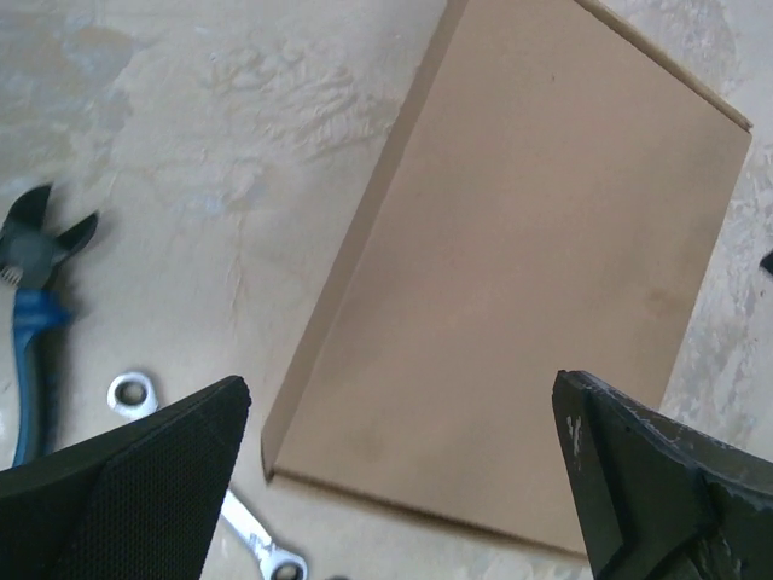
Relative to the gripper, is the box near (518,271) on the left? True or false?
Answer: false
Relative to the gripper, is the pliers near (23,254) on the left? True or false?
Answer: true
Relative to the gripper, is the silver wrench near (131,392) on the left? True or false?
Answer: true
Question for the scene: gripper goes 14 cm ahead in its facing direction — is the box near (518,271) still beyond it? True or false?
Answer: false
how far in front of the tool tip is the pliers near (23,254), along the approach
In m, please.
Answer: 0.070 m
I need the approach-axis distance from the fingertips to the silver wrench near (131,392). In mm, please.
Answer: 45 mm
